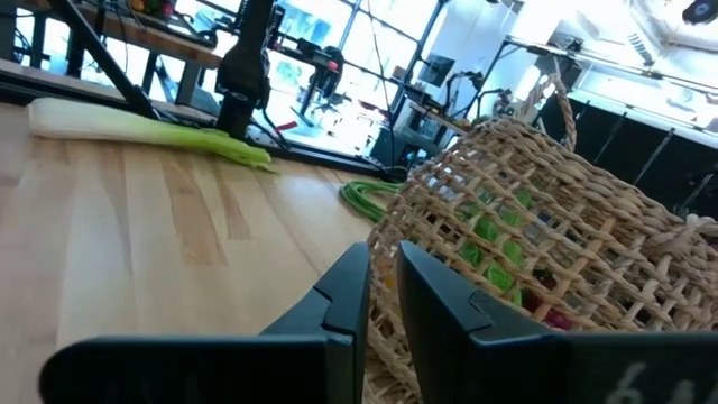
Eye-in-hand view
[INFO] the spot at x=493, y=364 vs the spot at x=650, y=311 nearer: the spot at x=493, y=364
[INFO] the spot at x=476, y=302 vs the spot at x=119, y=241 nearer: the spot at x=476, y=302
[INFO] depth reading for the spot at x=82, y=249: 0.312 m
